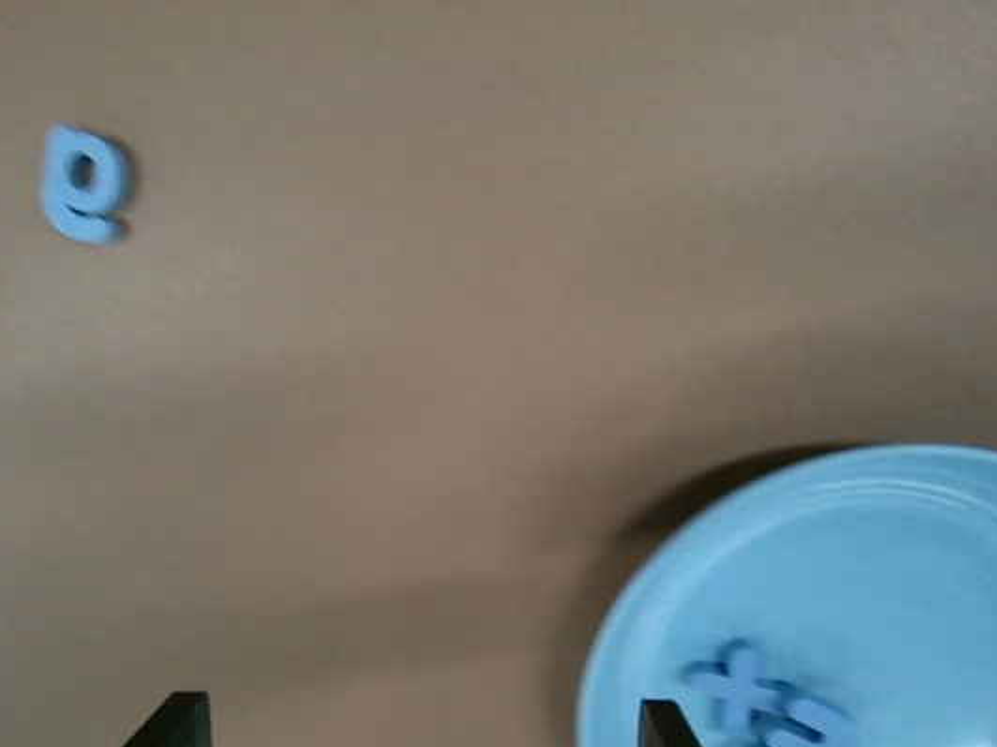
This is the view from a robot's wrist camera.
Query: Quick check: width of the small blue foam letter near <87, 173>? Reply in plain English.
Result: The small blue foam letter near <87, 173> is roughly 0.027 m across.
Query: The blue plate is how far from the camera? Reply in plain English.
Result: The camera sees the blue plate at a depth of 0.250 m.
